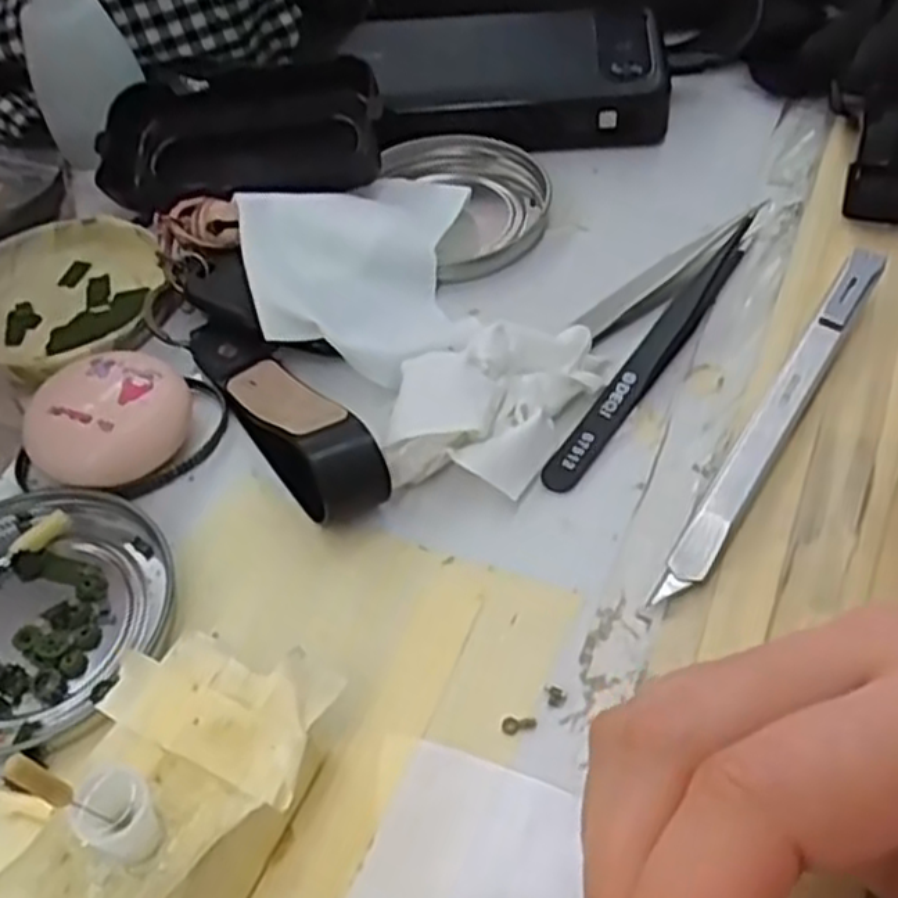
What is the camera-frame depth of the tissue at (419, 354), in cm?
31.1
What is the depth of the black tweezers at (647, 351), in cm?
30.2
